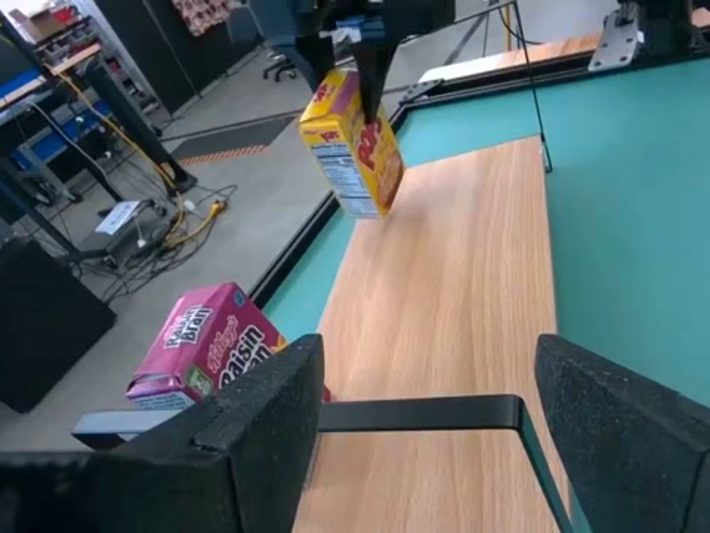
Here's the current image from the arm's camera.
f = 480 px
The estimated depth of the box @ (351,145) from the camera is 40.3cm.
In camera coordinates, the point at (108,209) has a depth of 371.6cm.
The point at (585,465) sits 8.1cm from the camera.
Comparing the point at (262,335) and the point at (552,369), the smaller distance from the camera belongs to the point at (552,369).
